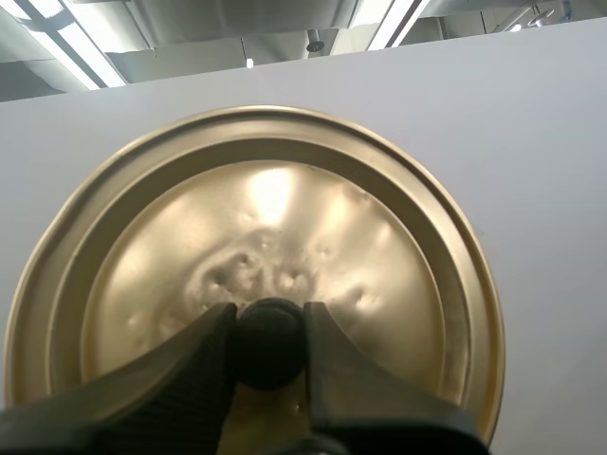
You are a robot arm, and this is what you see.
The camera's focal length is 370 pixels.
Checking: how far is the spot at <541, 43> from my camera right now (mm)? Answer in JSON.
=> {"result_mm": 484}
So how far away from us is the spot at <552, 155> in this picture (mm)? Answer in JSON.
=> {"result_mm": 460}
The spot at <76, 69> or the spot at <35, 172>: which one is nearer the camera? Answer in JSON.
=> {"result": "spot at <35, 172>"}
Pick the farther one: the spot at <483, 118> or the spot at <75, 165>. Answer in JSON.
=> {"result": "spot at <483, 118>"}
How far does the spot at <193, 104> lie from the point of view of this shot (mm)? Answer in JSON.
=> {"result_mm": 419}
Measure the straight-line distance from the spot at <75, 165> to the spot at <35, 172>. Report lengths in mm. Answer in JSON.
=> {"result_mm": 41}
